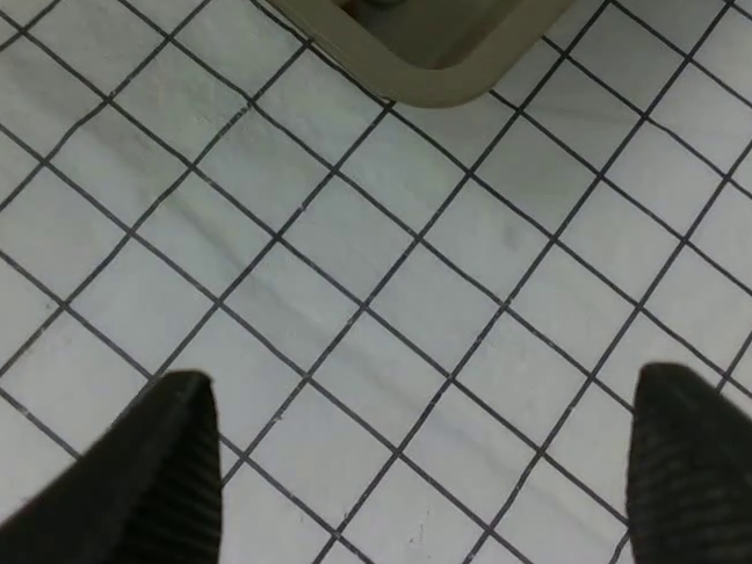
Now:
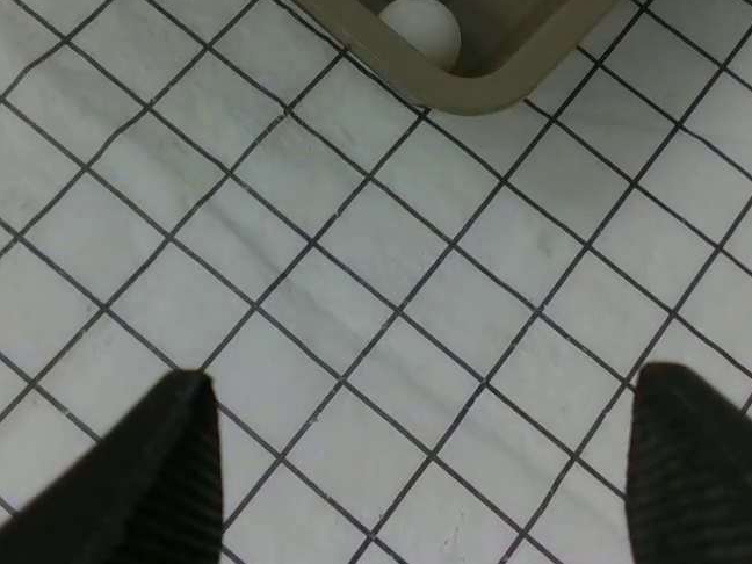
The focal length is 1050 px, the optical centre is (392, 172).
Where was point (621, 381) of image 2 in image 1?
[587, 375]
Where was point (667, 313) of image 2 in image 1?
[633, 307]
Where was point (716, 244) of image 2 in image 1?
[682, 236]
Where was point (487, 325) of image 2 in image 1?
[454, 320]
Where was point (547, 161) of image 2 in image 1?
[513, 154]
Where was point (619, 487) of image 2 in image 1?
[591, 485]
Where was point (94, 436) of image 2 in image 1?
[57, 436]
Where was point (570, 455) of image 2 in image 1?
[536, 451]
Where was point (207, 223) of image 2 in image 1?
[169, 218]
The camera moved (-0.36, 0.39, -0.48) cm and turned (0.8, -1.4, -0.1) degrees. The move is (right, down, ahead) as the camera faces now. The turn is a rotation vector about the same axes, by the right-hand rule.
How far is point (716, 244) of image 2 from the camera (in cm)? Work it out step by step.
Match in image 1: (682, 236)
Lens distortion: small
Corrected for the turn = (682, 236) rotated by (-0.8, 1.4, 0.1) degrees = (710, 252)
Parallax in y = 252 - 244 = 8 px, too small to triangulate
Depth ≈ 48.5 cm
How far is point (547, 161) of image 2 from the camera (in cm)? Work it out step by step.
Match in image 1: (513, 154)
Lens distortion: small
Corrected for the turn = (513, 154) rotated by (-0.8, 1.4, 0.1) degrees = (539, 169)
Parallax in x = 539 - 547 = -8 px, too small to triangulate
Depth ≈ 48.6 cm
